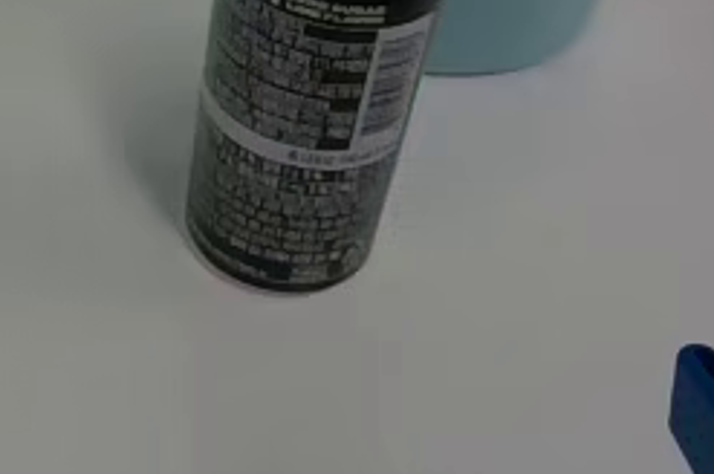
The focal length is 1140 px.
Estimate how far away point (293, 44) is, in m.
0.245
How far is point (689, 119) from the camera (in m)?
0.378
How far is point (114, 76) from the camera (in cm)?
36.1
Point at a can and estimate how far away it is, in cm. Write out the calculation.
Position in the image: (316, 70)
Opposite edges: (206, 51), (417, 87)
Span in pixels = √((417 − 206)² + (87 − 51)²) = 214 px
Physical span ≈ 5.0 cm
Depth = focal length × physical span ÷ span in pixels = 1140 × 5.0 ÷ 214 = 26.6 cm
